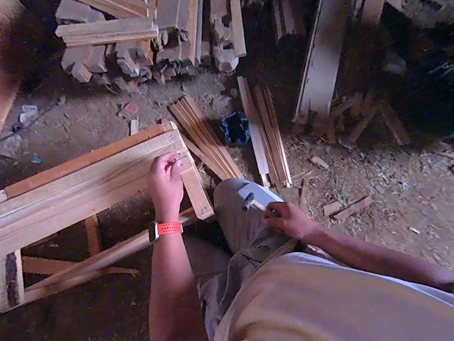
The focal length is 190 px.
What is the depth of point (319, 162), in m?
0.874
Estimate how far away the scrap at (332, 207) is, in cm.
81.6
